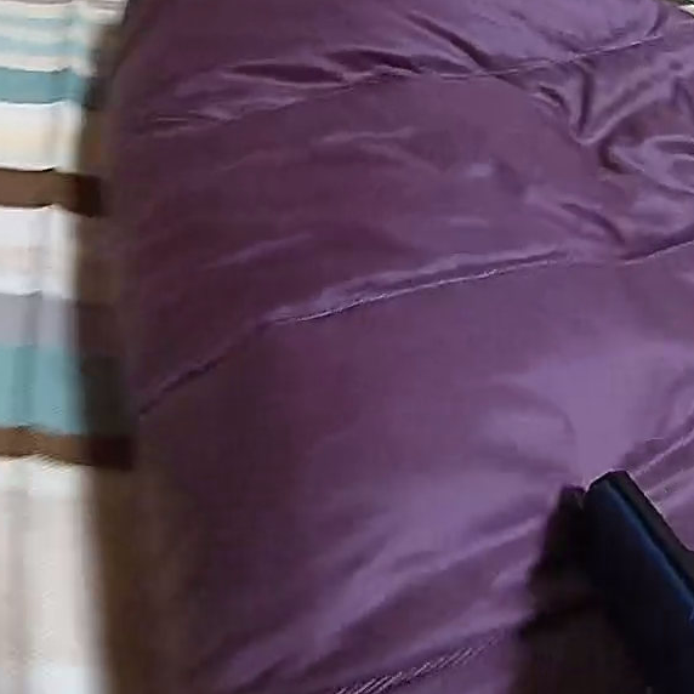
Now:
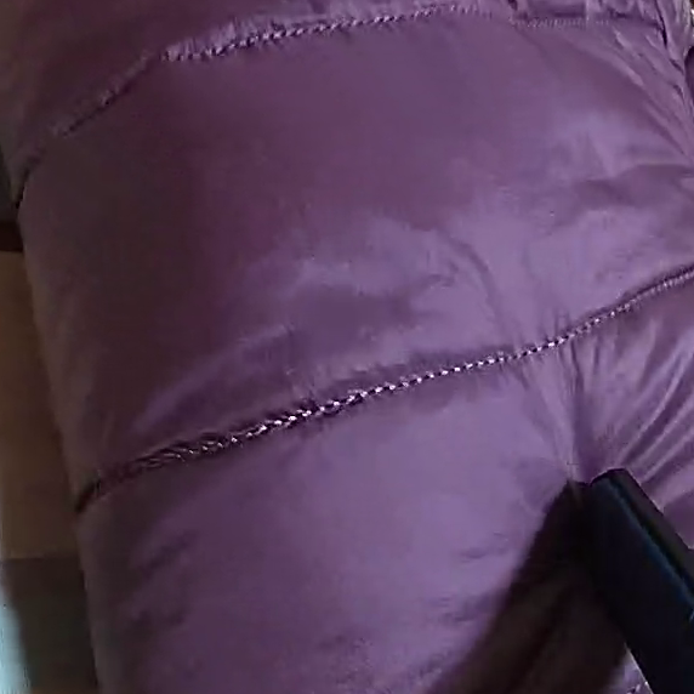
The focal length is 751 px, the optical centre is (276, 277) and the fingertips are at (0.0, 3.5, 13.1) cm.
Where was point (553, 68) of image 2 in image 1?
[659, 311]
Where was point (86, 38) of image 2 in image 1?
[196, 289]
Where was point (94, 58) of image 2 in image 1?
[202, 313]
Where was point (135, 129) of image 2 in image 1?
[247, 400]
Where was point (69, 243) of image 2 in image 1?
[177, 491]
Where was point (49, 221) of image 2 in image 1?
[164, 471]
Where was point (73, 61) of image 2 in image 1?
[183, 312]
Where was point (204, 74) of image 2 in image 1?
[306, 337]
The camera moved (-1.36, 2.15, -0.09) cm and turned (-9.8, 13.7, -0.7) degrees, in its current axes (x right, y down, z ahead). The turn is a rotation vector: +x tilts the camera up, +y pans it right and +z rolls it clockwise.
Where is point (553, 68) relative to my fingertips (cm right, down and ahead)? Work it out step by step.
Match in image 1: (659, 311)
Lens distortion: too large to triangulate
Depth ≈ 13.0 cm
Right of the camera ≈ 5.2 cm
Down from the camera ≈ -3.9 cm
Offset = (right, down, depth) - fingertips = (5.2, -3.9, 13.0) - (0.0, 3.5, 13.1) = (5.2, -7.4, -0.1) cm
Is that point where the fingertips would close? no
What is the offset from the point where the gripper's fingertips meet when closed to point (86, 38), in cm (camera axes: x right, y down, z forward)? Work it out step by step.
Match in image 1: (196, 289)
Lens distortion: too large to triangulate
Depth ≈ 12.7 cm
Right of the camera ≈ -3.4 cm
Down from the camera ≈ -4.3 cm
Offset = (right, down, depth) - fingertips = (-3.4, -4.3, 12.7) - (0.0, 3.5, 13.1) = (-3.4, -7.8, -0.4) cm
Is that point where the fingertips would close? no
